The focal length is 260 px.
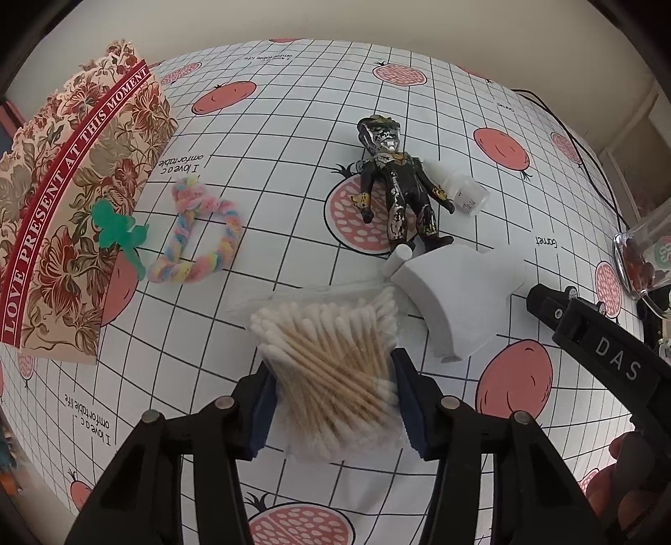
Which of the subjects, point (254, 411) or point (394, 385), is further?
point (394, 385)

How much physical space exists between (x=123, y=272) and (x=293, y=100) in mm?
207

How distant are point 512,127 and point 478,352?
266 millimetres

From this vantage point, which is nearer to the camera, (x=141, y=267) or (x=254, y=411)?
(x=254, y=411)

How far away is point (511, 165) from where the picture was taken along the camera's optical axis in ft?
0.589

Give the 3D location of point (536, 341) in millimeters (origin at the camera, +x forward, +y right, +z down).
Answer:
(133, 137, 36)

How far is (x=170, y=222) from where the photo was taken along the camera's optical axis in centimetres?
15.2

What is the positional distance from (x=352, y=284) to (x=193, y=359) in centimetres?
10.0

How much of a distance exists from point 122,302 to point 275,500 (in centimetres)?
15.9

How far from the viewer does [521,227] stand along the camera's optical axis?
0.520 ft

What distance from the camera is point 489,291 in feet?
0.389

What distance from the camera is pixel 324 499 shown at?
10.5 cm

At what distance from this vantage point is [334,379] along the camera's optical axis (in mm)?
102

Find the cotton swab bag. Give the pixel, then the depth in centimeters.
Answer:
(331,369), 10.4 centimeters

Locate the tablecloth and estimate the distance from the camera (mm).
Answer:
(294,125), 180 mm

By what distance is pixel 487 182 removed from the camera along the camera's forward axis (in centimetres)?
16.9

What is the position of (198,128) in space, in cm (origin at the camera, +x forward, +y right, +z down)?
(18.3, -12.8, -15.1)

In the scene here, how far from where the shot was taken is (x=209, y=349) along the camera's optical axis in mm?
128

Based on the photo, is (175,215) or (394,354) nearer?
(394,354)
